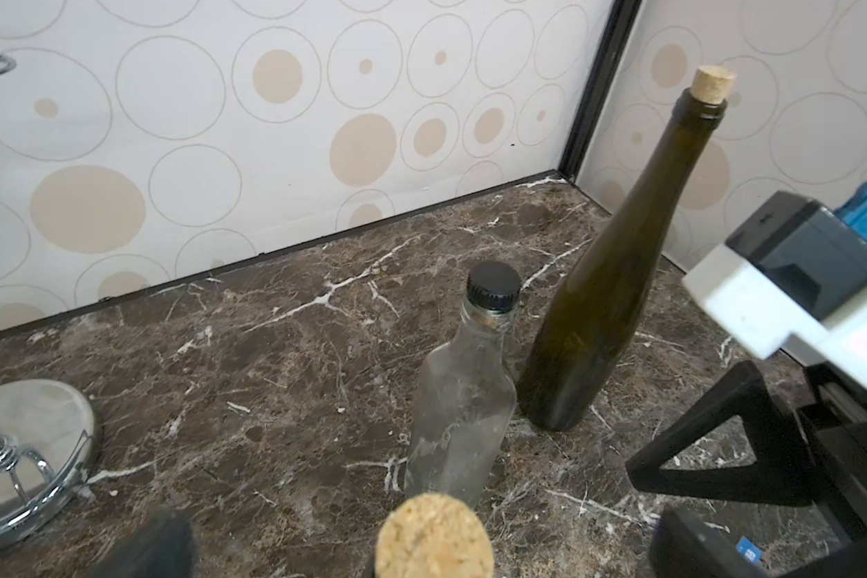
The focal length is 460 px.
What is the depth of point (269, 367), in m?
0.508
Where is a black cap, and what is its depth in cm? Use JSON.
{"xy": [492, 279], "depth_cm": 24.5}
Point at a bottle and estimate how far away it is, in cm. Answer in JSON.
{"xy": [464, 400], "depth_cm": 28.4}
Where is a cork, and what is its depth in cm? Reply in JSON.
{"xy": [713, 80], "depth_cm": 27.9}
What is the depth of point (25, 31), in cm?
40.1
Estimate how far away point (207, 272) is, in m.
0.615
